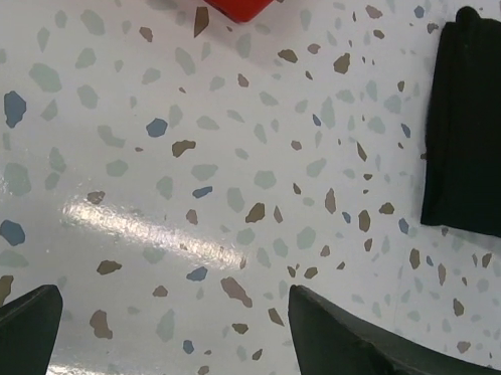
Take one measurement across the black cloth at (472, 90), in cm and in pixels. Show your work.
Real size ~ 22.6 cm
Opposite edges: (465, 229), (477, 14)
Apparent size = sqrt((477 - 465)**2 + (229 - 14)**2) = 215 px
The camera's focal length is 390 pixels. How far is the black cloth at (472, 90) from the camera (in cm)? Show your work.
Distance from the camera = focal length * real size / apparent size = 390 * 22.6 / 215 = 41.0 cm
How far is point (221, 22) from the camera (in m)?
0.29
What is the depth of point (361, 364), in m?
0.09
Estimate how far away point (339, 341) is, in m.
0.10
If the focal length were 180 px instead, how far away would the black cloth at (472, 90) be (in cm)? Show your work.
Distance from the camera = focal length * real size / apparent size = 180 * 22.6 / 215 = 18.9 cm
